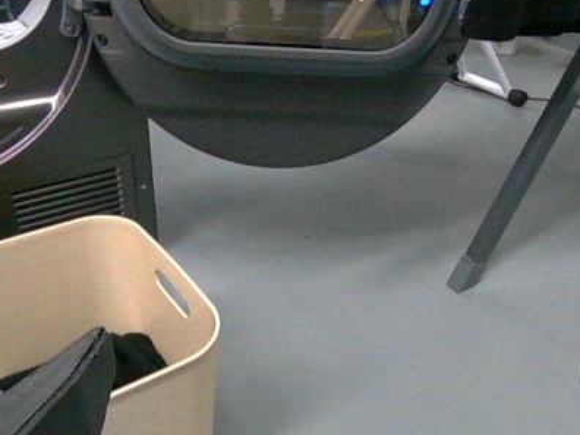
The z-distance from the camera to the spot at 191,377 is 45.8 cm.
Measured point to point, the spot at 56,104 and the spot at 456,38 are 54.3 cm apart.
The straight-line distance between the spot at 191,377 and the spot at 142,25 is 45.0 cm.
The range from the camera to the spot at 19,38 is 73.9 cm.
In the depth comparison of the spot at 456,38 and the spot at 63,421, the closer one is the spot at 63,421.
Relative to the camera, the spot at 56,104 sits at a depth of 77.9 cm.
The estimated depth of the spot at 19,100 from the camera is 76.0 cm.
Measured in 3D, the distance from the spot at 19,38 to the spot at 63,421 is 76.8 cm.
